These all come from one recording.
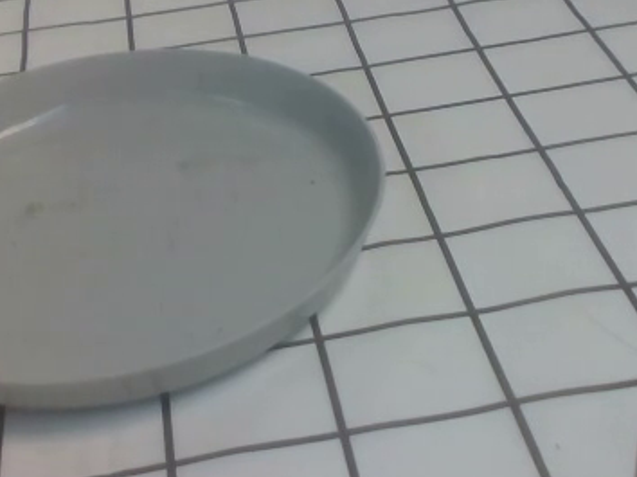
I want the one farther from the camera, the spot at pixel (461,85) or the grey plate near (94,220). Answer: The spot at pixel (461,85)
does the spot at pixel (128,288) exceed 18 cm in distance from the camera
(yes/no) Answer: Yes
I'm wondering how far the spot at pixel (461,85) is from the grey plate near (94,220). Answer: 17.4 cm
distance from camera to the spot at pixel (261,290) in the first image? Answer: 36.6 cm
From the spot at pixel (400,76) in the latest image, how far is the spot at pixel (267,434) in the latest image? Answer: 22.0 cm
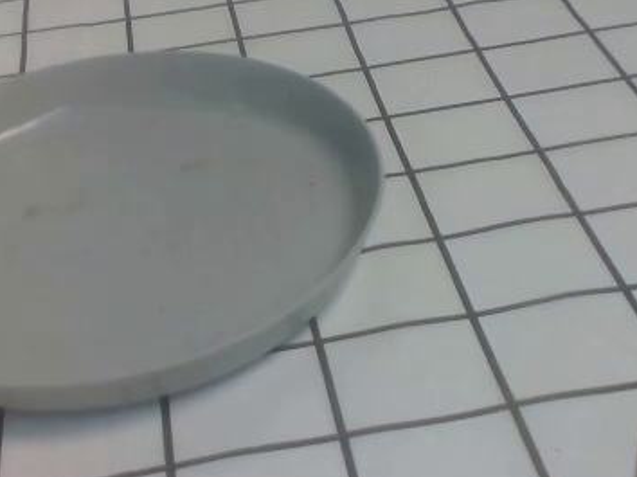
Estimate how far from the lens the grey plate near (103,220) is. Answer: 40.4 cm
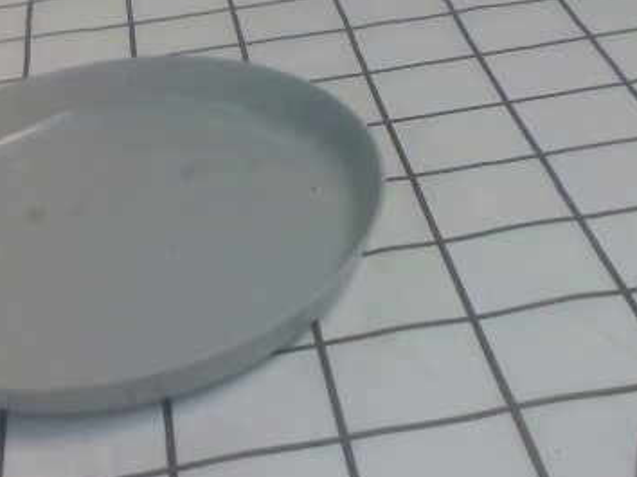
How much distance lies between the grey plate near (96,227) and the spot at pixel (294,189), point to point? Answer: 7.5 cm
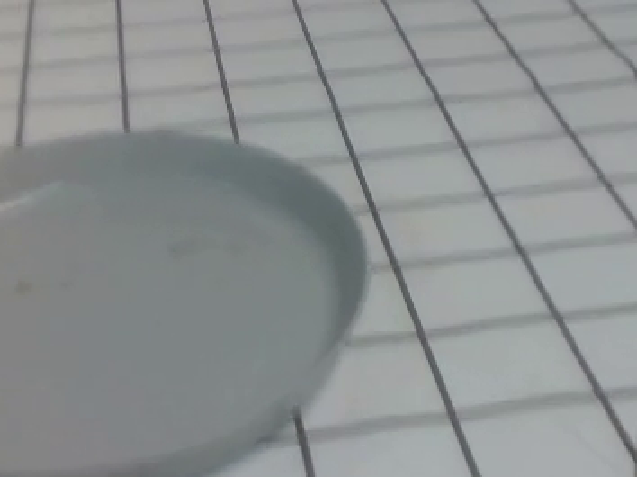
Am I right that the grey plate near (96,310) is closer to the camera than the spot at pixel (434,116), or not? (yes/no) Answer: Yes
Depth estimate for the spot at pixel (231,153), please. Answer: 47.2 cm
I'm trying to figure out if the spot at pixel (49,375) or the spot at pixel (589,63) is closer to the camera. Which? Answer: The spot at pixel (49,375)
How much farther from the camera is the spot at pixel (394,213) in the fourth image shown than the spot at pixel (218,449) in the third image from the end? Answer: 15.6 cm
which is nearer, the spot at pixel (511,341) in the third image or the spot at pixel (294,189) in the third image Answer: The spot at pixel (511,341) in the third image
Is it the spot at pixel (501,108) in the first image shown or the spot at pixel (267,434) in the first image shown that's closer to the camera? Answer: The spot at pixel (267,434) in the first image shown
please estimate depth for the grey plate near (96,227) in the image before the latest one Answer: 40.4 cm
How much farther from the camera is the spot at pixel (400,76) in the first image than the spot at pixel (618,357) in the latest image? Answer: 9.9 cm
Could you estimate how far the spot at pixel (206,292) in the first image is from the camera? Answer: 36.7 cm
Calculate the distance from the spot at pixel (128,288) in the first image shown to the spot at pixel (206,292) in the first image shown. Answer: 2.7 cm
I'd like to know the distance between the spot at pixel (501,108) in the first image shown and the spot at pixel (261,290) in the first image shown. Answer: 15.3 cm
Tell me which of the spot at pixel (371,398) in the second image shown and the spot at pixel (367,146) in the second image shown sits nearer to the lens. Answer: The spot at pixel (371,398) in the second image shown
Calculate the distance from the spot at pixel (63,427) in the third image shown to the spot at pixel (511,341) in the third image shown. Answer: 14.3 cm
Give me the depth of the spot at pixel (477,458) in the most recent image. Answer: 34.7 cm
